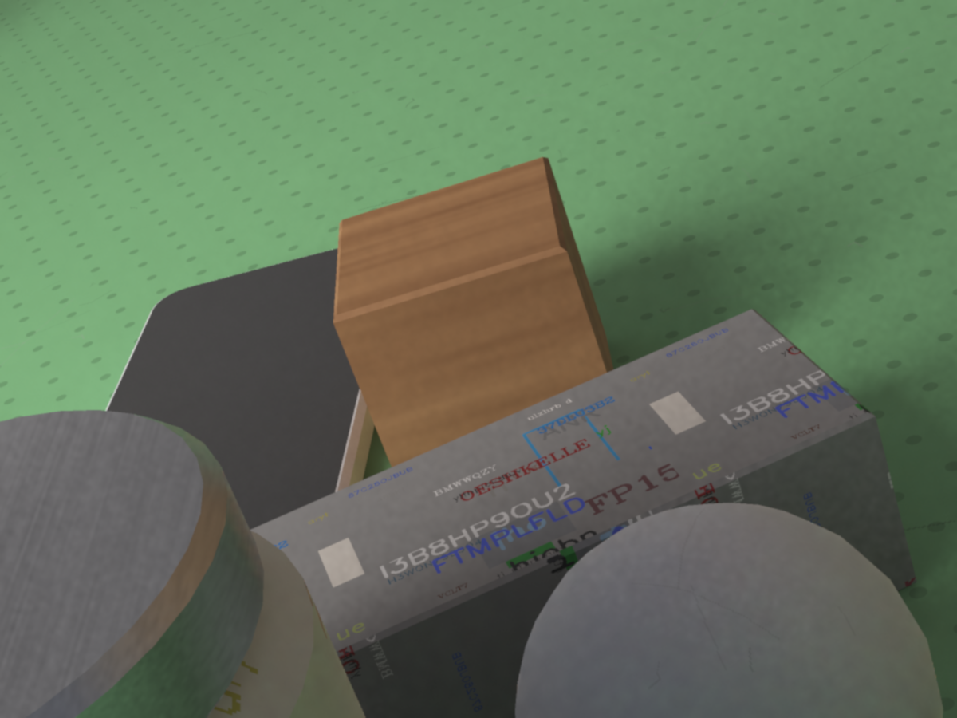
At what distance from the camera does the block near (465, 307) appear?
Options: 34.9 cm | 17.5 cm | 69.4 cm
34.9 cm
what is distance of the surface at (486, 226) to the camera
Options: 21.6 cm | 61.0 cm | 36.3 cm | 102.5 cm
36.3 cm
Check the photo: how much farther is the surface at (868, 497) than the surface at (790, 547)?
Options: 1.4 cm | 3.7 cm | 5.9 cm | 2.3 cm
5.9 cm
